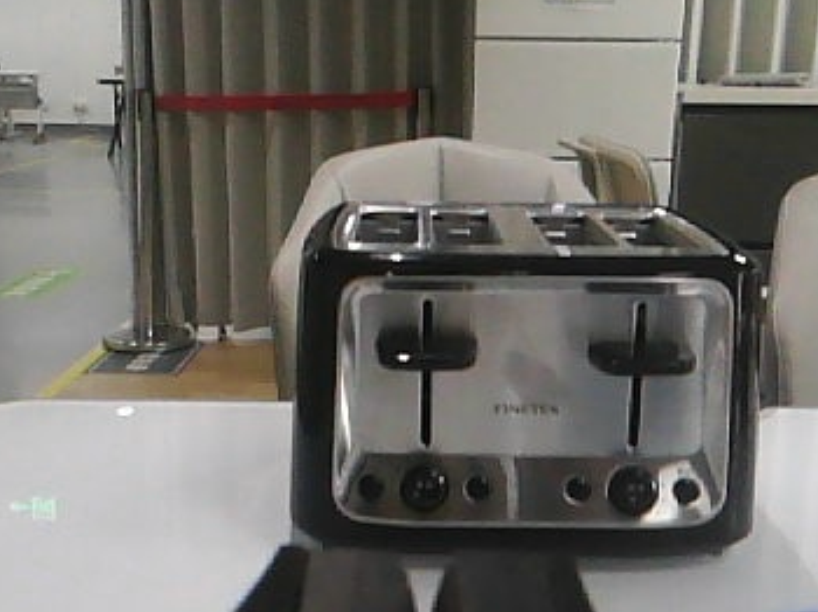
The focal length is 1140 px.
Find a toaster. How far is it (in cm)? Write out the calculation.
Pixel: (527, 372)
Opposite edges: (298, 374), (756, 380)
Size in the image = √((756 − 298)² + (380 − 374)²) = 458 px
Actual size ≈ 25.2 cm
Distance = focal length × actual size / size in the image = 1140 × 25.2 / 458 = 62.7 cm
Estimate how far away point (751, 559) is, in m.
0.67
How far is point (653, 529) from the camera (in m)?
0.64
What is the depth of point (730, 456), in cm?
64.1
